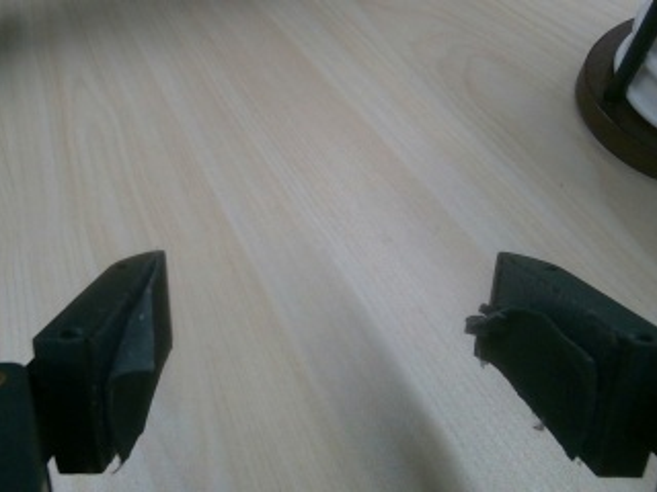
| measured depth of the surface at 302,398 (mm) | 151 |
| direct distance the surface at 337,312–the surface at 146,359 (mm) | 95 |
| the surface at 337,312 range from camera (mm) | 167 |
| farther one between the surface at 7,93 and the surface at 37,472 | surface at 7,93 |
